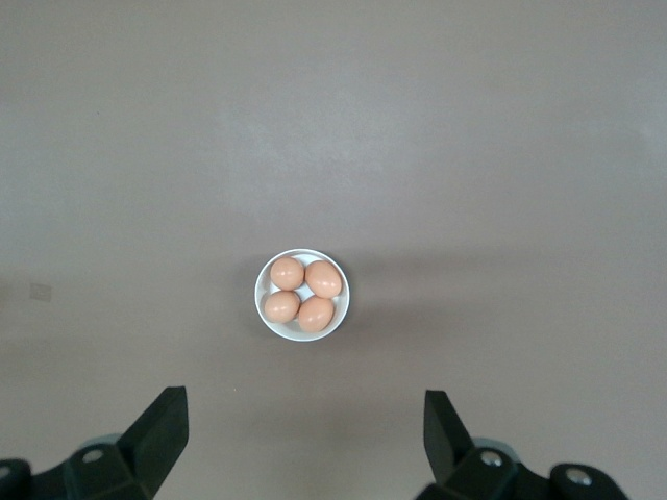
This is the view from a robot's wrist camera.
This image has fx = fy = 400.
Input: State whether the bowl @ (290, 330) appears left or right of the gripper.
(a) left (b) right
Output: (a) left
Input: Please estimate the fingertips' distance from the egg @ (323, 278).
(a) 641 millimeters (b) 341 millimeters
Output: (b) 341 millimeters
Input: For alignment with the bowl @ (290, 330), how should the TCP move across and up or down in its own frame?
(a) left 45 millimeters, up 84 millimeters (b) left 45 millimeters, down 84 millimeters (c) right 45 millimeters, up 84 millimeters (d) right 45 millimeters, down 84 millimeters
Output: (b) left 45 millimeters, down 84 millimeters
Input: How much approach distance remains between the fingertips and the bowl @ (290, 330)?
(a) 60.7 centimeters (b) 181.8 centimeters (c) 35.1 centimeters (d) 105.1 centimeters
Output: (c) 35.1 centimeters
